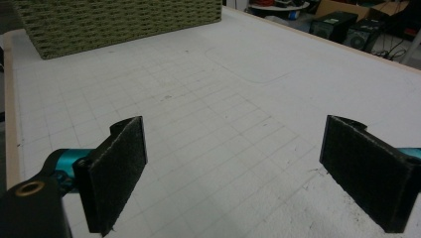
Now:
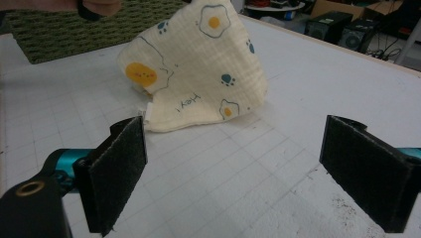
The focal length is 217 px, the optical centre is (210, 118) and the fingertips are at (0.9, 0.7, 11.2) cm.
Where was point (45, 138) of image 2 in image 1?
[60, 132]
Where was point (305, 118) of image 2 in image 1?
[315, 116]
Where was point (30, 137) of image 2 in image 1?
[45, 130]
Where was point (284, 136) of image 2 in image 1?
[294, 133]
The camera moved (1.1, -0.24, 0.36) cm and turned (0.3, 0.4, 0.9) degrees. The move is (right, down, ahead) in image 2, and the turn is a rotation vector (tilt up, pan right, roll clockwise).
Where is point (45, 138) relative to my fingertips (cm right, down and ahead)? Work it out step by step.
Match in image 1: (60, 132)
Lens distortion: small, but the parallax is too slight for a reliable depth
Depth: about 22.7 cm
Right of the camera: about -17.5 cm
Down from the camera: about 2.1 cm
From the fingertips = (right, down, depth) - fingertips = (-17.5, 2.1, 22.7) - (0.9, 0.7, 11.2) = (-18.4, 1.4, 11.5) cm
Would the fingertips close on that exact spot? no
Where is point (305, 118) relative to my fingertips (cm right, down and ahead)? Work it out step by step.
Match in image 1: (315, 116)
Lens distortion: small
Without the rotation = (315, 116) rotated by (-0.3, -0.4, -0.9) degrees = (313, 116)
Shift in x = 313 - 305 = 8 px, too small to triangulate
Depth: about 24.9 cm
Right of the camera = (x - centre x) * depth / focal length = (305 - 210) * 24.9 / 217 = 10.9 cm
Down from the camera = (y - centre y) * depth / focal length = (118 - 118) * 24.9 / 217 = 0.0 cm
From the fingertips = (right, down, depth) - fingertips = (10.9, 0.0, 24.9) - (0.9, 0.7, 11.2) = (10.0, -0.7, 13.7) cm
Would the fingertips close on that exact spot? no
